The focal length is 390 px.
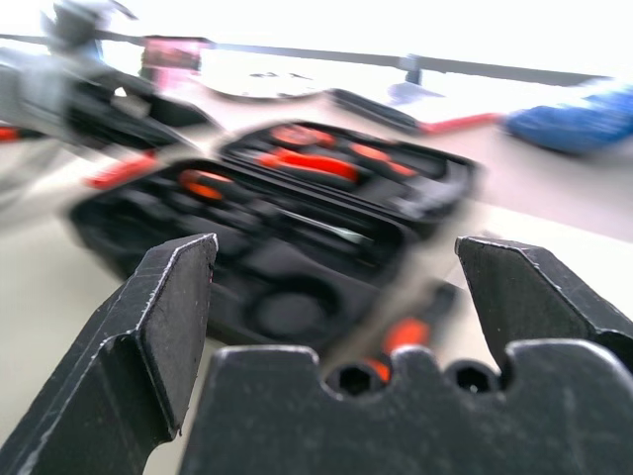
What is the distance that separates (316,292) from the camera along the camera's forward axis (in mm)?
223

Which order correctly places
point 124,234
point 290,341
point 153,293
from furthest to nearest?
point 124,234 → point 290,341 → point 153,293

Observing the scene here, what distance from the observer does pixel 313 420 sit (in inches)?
1.69

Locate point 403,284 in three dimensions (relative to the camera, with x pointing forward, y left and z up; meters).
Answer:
(0.261, -0.061, -0.033)

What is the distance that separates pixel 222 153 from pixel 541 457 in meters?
0.394

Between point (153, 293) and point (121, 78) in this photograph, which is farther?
point (121, 78)

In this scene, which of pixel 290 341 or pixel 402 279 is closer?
pixel 290 341

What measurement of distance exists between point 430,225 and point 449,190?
0.223 ft

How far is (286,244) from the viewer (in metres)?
0.258

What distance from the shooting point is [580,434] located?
4.0cm

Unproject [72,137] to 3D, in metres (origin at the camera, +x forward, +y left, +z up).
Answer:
(0.304, 0.188, 0.077)

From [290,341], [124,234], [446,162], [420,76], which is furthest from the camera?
[420,76]

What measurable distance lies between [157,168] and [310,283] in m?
0.206

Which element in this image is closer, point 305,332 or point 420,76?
point 305,332

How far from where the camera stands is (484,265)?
0.091 m

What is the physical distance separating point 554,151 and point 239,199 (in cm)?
41.2

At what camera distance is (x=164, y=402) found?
2.57 inches

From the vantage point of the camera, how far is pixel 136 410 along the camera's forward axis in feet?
0.204

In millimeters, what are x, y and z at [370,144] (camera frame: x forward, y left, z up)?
(419, -63, 97)

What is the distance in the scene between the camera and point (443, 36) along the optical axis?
32.15 inches

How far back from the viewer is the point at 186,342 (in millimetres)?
77

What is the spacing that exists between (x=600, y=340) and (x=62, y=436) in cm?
7.7

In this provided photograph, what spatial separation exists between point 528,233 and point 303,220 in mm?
189
